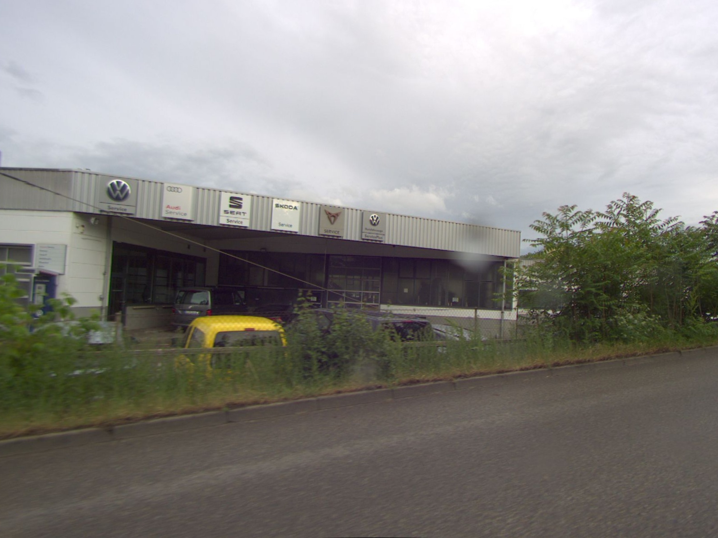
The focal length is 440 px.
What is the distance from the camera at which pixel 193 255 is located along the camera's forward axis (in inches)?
1005

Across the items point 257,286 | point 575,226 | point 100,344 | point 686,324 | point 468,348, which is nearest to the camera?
point 100,344

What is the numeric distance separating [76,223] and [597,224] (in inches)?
651

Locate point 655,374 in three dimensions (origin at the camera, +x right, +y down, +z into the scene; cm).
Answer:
(466, 159, 673)

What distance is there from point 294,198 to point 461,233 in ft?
28.2

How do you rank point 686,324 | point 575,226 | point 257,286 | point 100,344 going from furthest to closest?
point 257,286
point 686,324
point 575,226
point 100,344

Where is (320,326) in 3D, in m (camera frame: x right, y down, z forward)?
(-0.61, 0.87, 6.97)

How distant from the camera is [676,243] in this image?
10539 millimetres

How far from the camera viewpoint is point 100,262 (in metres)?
17.3

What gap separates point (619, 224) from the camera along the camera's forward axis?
9.26 metres

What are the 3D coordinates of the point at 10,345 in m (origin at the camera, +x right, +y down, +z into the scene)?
(-3.72, 0.79, 4.88)

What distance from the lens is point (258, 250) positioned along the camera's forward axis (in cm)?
2534

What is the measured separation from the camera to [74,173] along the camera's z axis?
1569 centimetres

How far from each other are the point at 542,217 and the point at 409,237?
11581 millimetres

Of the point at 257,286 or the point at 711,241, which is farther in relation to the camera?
the point at 257,286

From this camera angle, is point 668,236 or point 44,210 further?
point 44,210

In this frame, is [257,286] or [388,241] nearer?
[388,241]

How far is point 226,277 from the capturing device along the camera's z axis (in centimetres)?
2543

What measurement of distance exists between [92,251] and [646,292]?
18.2 metres

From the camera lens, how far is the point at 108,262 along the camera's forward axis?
17681 mm

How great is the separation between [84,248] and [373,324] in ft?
45.4

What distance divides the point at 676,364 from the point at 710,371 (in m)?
0.64

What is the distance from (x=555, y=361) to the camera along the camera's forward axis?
7091 mm
